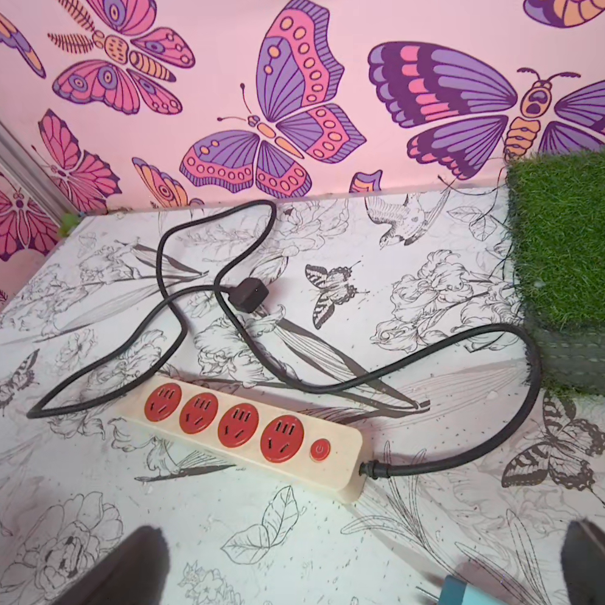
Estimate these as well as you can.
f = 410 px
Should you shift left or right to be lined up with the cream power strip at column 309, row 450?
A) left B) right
A

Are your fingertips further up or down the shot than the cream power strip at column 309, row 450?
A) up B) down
B

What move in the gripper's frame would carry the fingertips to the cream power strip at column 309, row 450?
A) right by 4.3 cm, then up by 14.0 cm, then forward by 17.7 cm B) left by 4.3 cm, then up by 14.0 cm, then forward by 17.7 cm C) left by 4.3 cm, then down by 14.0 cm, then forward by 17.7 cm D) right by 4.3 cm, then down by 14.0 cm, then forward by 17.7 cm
C

